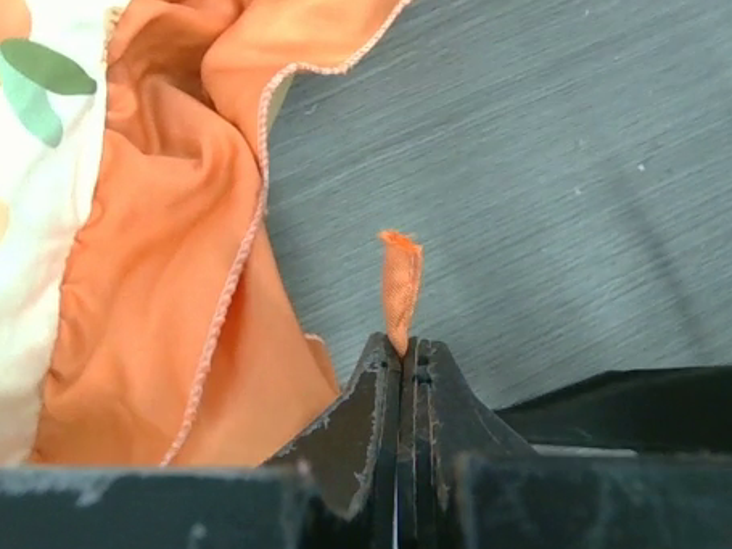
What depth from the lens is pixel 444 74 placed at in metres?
0.318

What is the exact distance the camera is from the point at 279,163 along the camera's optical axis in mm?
314

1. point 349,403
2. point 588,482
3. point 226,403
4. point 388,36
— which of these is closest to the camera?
point 588,482

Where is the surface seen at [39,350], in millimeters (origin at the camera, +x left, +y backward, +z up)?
(88, -197, -21)

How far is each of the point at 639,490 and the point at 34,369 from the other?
194 millimetres

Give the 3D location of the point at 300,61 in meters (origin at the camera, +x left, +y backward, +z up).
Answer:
(0.019, -0.205, 0.062)

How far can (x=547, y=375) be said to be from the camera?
325mm

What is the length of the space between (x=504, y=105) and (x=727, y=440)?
19.7 cm

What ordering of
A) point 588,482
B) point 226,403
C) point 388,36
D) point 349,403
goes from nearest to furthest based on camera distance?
point 588,482
point 349,403
point 226,403
point 388,36

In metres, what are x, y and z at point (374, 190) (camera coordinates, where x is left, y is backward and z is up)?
(-0.004, -0.317, 0.038)

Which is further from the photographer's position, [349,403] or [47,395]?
[47,395]

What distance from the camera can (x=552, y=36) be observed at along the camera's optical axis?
32.2 centimetres

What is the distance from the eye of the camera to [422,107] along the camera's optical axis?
318 millimetres

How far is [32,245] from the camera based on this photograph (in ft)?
0.606

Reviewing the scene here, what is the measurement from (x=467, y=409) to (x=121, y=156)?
13.5cm

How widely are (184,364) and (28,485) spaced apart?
0.518ft

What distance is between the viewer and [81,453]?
0.649 feet

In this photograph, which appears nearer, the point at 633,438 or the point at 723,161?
the point at 633,438

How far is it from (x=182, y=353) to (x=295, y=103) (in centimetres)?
15.9

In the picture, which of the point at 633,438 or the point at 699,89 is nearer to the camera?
the point at 633,438

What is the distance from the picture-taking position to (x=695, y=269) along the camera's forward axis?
1.079ft

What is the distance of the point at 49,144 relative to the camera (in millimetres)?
181

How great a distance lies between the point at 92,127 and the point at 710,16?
0.292 meters
